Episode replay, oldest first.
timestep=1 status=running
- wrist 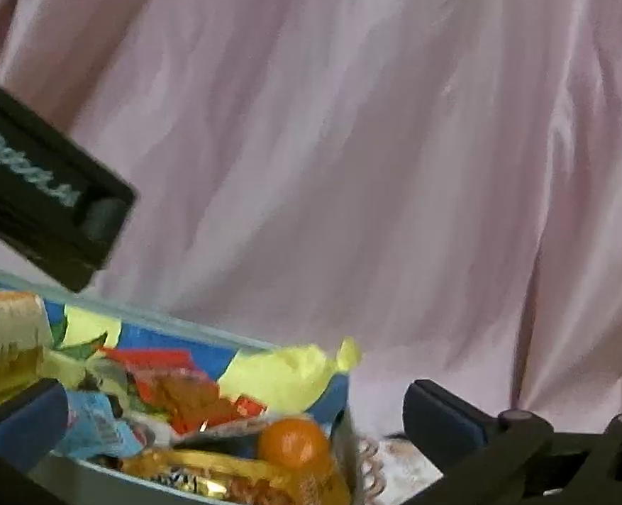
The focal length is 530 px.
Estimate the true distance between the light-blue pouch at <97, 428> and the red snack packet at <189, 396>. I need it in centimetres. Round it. Around 10 cm.
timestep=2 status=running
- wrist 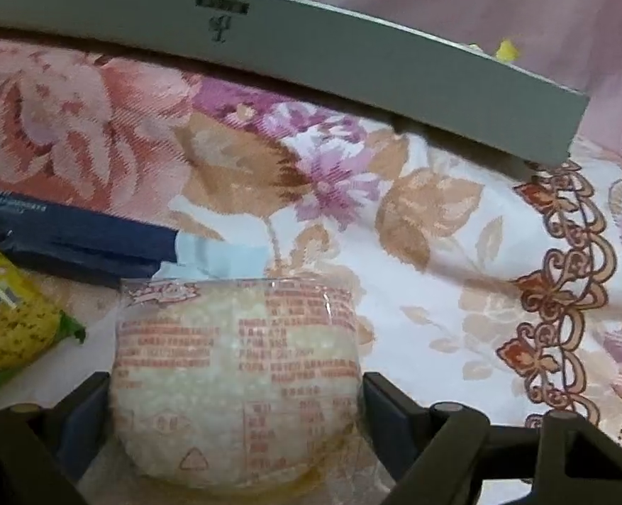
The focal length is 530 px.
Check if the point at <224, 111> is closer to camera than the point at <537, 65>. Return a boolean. True
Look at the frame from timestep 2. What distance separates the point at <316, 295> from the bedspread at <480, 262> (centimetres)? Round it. Around 10 cm.
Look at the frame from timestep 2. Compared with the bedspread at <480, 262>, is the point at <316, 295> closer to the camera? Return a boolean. True
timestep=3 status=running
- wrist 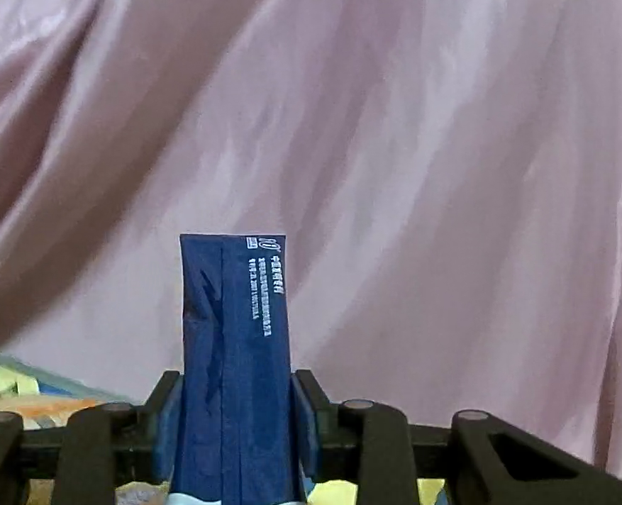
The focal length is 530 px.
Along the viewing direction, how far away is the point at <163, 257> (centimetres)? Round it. Around 44 cm.
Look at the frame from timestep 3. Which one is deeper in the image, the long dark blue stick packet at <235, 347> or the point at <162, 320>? The point at <162, 320>.
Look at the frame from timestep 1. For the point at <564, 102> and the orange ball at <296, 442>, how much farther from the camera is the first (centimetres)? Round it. Around 28 cm.
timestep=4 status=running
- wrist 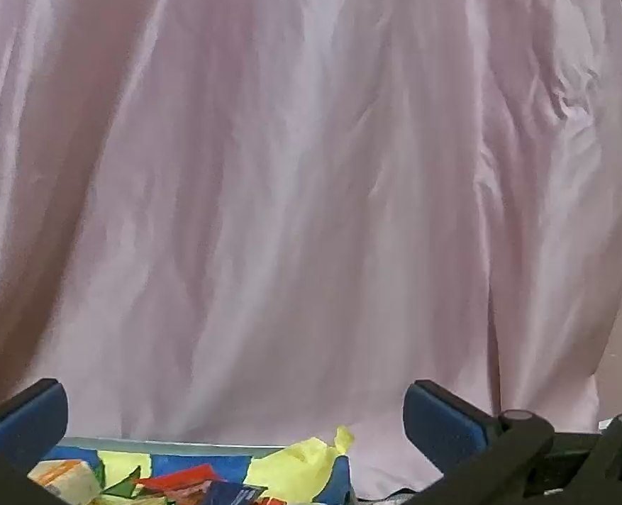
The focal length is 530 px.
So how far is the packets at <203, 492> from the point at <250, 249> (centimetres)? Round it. Around 23 cm.
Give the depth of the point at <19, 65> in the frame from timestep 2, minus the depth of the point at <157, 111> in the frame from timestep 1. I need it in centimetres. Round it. -24 cm.
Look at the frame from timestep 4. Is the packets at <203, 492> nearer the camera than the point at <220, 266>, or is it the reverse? The packets at <203, 492>.
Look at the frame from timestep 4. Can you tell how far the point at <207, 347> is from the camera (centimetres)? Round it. Around 51 cm.
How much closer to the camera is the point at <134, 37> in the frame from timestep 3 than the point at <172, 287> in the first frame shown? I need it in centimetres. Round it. 10 cm.
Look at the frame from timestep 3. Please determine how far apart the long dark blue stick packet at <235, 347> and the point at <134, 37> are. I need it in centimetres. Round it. Around 32 cm.
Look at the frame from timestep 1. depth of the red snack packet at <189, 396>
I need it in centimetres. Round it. Around 31 cm.
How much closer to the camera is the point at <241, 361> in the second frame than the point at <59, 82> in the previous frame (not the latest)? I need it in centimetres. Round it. 22 cm.
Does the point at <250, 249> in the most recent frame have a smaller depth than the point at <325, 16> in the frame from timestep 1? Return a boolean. False
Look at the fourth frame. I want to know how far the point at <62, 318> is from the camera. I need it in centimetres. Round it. Around 53 cm.
